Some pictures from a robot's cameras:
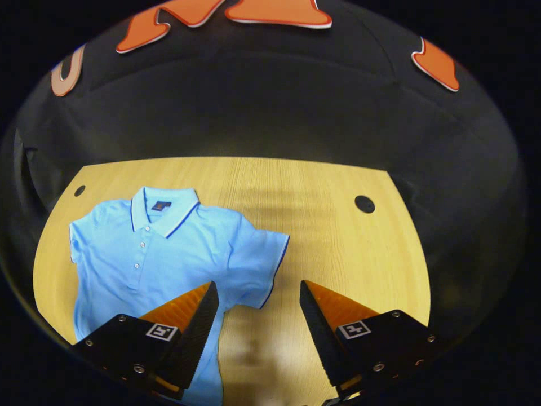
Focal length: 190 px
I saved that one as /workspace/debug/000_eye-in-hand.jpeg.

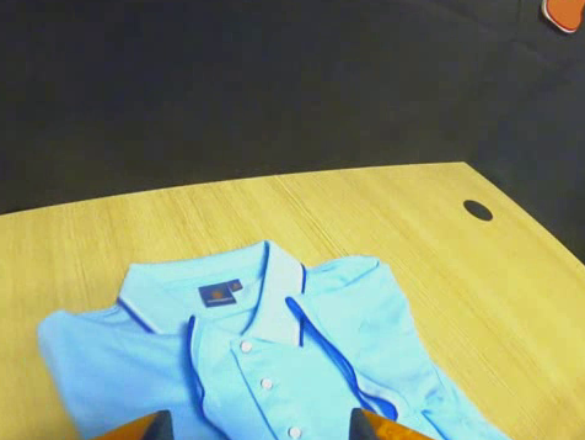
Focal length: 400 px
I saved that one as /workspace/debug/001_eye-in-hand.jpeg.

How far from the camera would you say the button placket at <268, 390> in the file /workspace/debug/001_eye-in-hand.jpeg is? Around 259 millimetres
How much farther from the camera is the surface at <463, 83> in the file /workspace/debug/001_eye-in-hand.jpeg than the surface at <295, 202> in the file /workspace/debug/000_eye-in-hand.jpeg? 151 millimetres
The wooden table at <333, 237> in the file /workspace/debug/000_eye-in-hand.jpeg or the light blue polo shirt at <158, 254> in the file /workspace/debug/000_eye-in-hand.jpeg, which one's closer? The light blue polo shirt
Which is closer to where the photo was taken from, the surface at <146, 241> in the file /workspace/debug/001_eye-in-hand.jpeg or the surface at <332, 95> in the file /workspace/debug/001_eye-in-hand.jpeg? The surface at <146, 241> in the file /workspace/debug/001_eye-in-hand.jpeg
